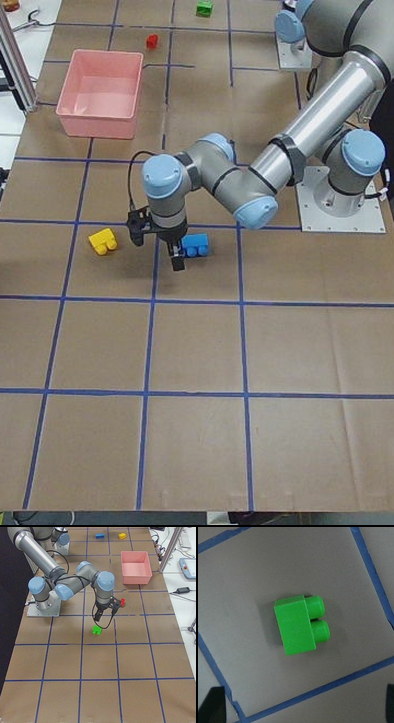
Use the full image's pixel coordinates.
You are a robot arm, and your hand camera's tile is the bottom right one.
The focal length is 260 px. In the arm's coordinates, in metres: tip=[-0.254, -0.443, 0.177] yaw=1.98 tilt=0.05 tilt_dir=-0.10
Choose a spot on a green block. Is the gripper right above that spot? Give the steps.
Green block: at (298, 625)
Spot straight below the gripper: (298, 625)
Gap right in the picture ~ -0.001 m
Gap up in the picture ~ 0.001 m
Picture right, in the arm's axes = (cos(yaw), sin(yaw)) = (cos(1.98), sin(1.98)) = (-0.398, 0.917)
Picture up, in the arm's axes = (-sin(yaw), cos(yaw)) = (-0.917, -0.398)
Move = gap right * picture right + gap up * picture up = -0.001 * (-0.398, 0.917) + 0.001 * (-0.917, -0.398) = (-0.001, -0.001) m
New position = tip + move = (-0.254, -0.443) + (-0.001, -0.001) = (-0.255, -0.444) m
Length of the move = sqrt((-0.001)**2 + (-0.001)**2) = 0.001 m
Lined up (within 0.02 m)? 0.001 < 0.02, so yes
